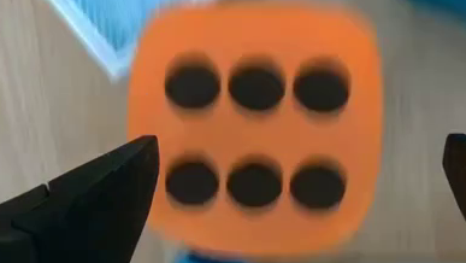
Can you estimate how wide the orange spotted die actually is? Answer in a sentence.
The width across the orange spotted die works out to 7.5 cm.
